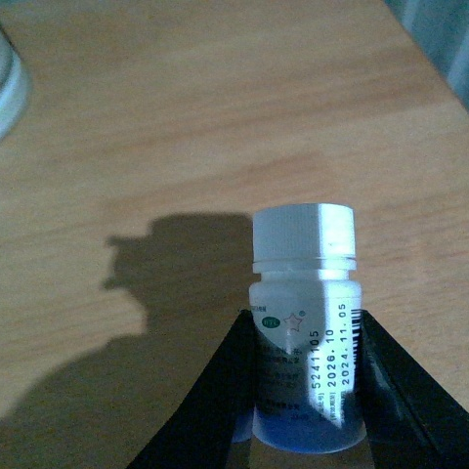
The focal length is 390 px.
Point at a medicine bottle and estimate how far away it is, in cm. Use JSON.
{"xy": [306, 300], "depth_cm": 8.6}
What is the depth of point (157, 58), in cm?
25.2
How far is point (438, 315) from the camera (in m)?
0.153
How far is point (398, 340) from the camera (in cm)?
14.8
